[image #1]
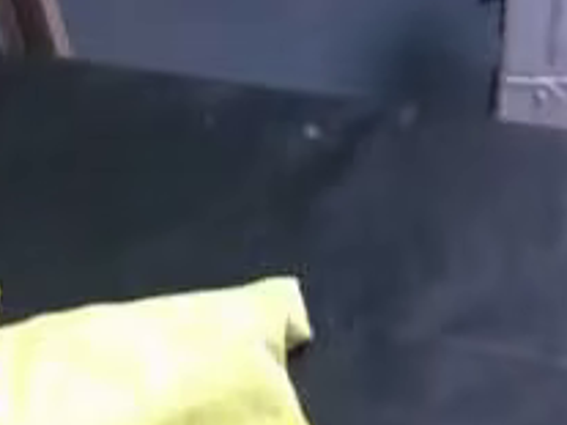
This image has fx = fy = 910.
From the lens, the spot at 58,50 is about 1198 millimetres away.
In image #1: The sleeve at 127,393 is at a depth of 295 millimetres.
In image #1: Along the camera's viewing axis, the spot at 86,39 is 2315 millimetres out.
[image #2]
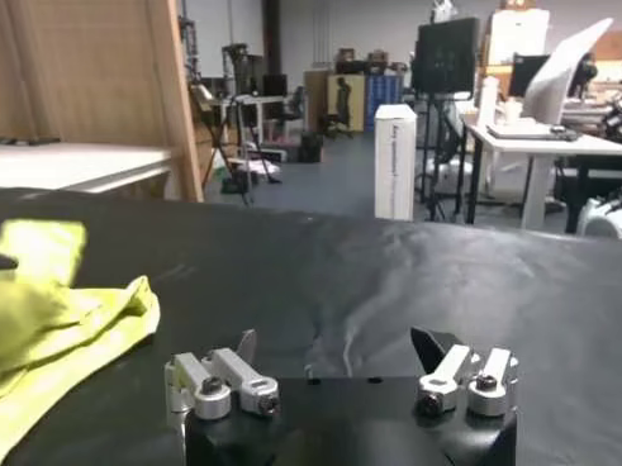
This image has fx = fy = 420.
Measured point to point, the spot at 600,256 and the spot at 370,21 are 6946 millimetres apart.
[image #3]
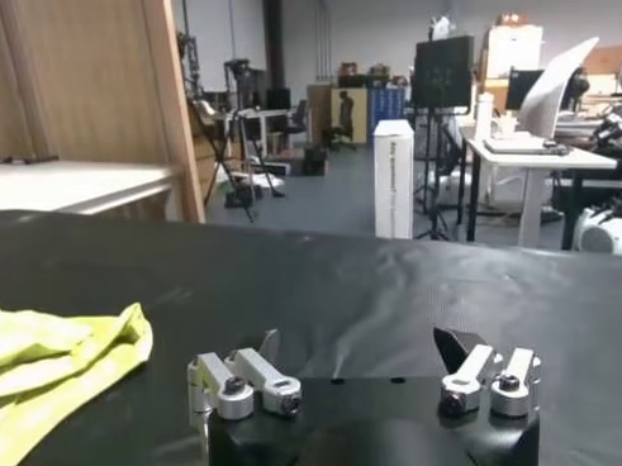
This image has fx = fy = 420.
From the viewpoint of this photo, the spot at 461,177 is 3054 millimetres away.
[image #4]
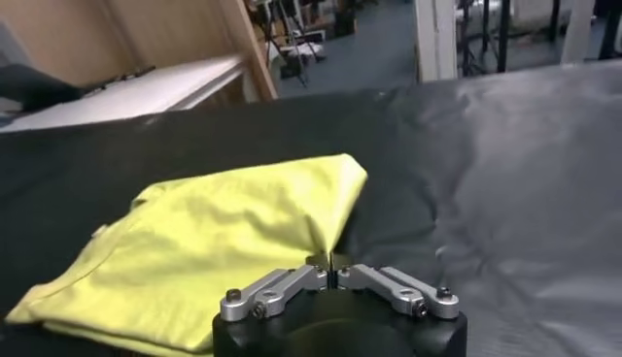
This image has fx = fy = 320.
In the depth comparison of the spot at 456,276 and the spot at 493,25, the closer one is the spot at 456,276.
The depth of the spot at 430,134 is 390 millimetres.
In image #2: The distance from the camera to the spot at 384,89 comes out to 6904 millimetres.
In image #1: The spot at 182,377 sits 298 millimetres from the camera.
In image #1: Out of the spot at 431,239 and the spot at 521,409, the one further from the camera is the spot at 431,239.
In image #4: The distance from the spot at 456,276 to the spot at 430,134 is 211 millimetres.
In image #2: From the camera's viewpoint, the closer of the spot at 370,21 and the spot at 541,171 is the spot at 541,171.
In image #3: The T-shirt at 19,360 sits 344 millimetres from the camera.
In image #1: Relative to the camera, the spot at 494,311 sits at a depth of 317 millimetres.
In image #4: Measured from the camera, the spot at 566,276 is 208 millimetres away.
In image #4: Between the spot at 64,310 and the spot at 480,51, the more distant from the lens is the spot at 480,51.
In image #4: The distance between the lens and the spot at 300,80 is 3348 millimetres.
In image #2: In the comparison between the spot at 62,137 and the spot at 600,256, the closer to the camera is the spot at 600,256.
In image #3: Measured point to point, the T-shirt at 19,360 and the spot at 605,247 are 2711 millimetres apart.
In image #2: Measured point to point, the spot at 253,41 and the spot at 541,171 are 6383 millimetres apart.
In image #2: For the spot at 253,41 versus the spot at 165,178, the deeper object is the spot at 253,41.
